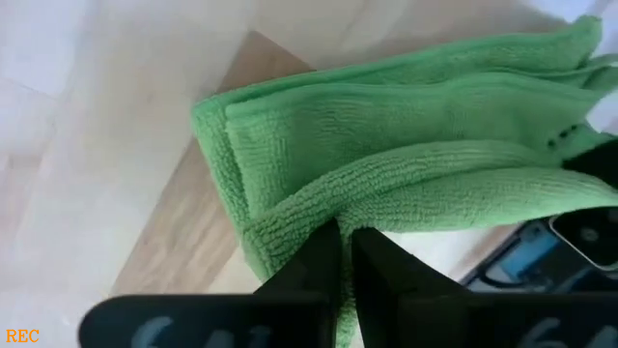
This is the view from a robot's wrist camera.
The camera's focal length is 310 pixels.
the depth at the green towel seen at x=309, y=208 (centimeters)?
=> Approx. 9.9 cm
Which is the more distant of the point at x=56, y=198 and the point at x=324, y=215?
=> The point at x=56, y=198
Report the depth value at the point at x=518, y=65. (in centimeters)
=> Approx. 14.2 cm
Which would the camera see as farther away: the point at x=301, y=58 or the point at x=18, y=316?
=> The point at x=18, y=316
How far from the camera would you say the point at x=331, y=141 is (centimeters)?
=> Approx. 12.7 cm
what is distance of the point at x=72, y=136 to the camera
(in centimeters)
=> Approx. 11.6 cm
